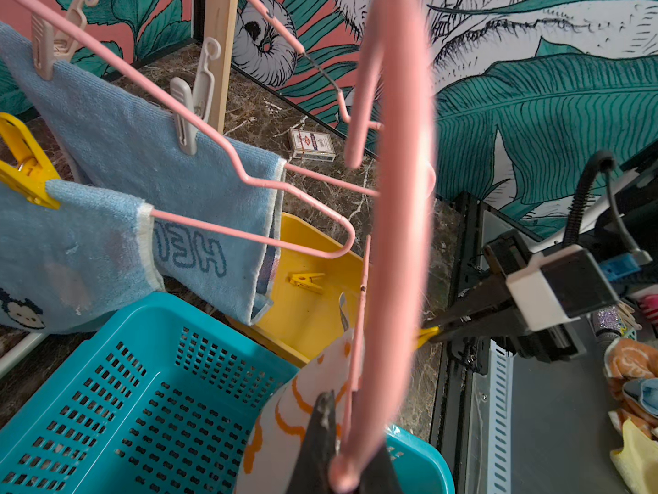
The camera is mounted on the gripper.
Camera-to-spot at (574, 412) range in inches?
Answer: 20.6 inches
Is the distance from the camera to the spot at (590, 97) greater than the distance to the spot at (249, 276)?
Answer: yes
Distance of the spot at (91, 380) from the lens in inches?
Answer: 10.4 inches
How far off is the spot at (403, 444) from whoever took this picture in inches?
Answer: 11.7 inches
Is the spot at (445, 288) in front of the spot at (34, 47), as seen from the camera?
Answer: no
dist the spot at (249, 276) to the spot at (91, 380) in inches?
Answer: 5.8 inches
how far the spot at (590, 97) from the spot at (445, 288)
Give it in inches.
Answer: 16.4 inches
